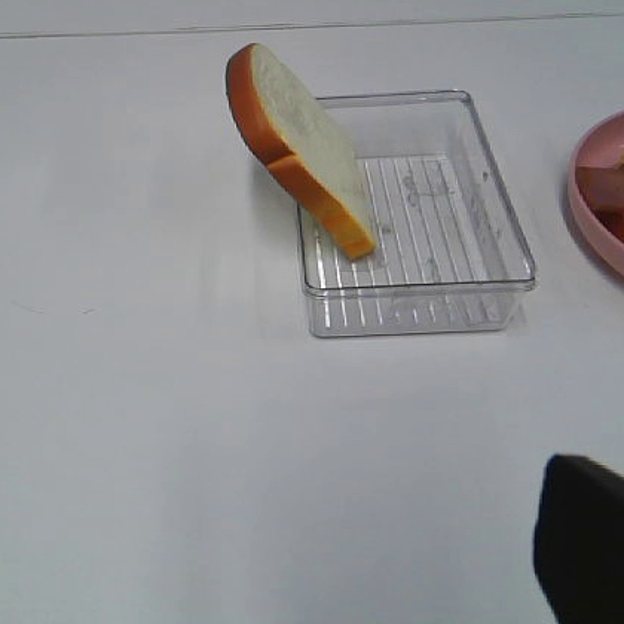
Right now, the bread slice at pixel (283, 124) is 35 centimetres from the gripper tips.
